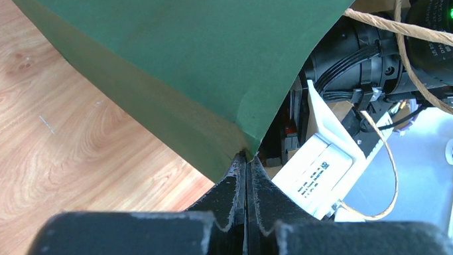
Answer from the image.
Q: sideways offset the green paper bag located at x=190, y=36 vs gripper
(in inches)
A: 1 in to the left
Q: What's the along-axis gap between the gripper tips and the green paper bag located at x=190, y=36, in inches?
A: 2 in
